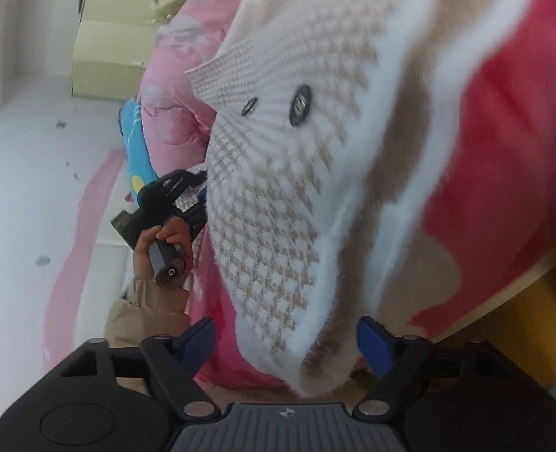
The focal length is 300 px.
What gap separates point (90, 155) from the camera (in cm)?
166.1

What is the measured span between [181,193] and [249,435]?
0.42 meters

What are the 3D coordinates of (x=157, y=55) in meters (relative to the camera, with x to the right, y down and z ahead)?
(-0.285, -0.408, 0.589)

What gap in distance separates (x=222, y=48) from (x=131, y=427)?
598 mm

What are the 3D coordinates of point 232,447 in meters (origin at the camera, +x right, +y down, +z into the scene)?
(-0.009, 0.040, 0.043)

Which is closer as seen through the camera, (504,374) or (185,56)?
(504,374)

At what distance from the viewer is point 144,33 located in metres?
1.69

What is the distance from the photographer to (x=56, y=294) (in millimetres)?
1056

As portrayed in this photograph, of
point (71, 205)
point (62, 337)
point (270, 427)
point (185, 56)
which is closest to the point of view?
point (270, 427)

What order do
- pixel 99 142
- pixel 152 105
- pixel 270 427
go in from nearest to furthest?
pixel 270 427 → pixel 152 105 → pixel 99 142

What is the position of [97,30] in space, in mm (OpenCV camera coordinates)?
(-1334, -1478, 1566)

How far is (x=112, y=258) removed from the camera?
4.002 ft

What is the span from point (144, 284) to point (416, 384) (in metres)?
0.36

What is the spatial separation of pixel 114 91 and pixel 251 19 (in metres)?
2.13

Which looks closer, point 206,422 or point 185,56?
point 206,422

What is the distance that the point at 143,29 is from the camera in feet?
5.47

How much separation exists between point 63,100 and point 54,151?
74.1 centimetres

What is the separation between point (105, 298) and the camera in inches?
43.03

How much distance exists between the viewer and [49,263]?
1127 mm

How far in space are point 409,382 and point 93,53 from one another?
8.426 feet

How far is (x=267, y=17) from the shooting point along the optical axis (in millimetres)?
403

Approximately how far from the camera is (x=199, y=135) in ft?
2.33

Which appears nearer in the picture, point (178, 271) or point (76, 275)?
point (178, 271)
